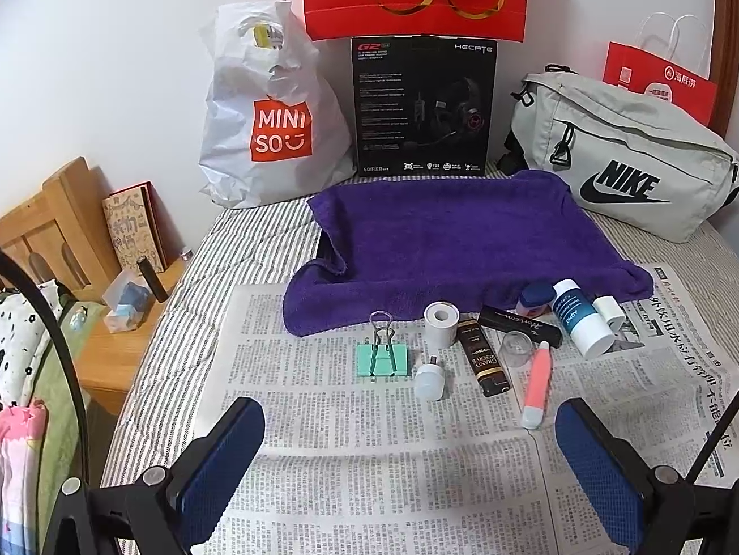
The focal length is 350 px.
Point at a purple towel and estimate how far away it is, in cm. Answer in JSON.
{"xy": [402, 246], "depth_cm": 40.1}
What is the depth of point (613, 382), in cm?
27.1
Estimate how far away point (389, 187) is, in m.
0.45
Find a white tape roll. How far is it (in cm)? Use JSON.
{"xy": [443, 317], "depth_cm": 30.1}
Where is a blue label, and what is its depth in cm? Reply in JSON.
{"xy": [572, 307], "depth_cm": 29.6}
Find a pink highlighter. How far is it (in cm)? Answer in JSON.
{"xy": [537, 389], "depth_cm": 25.7}
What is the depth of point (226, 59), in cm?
30.3
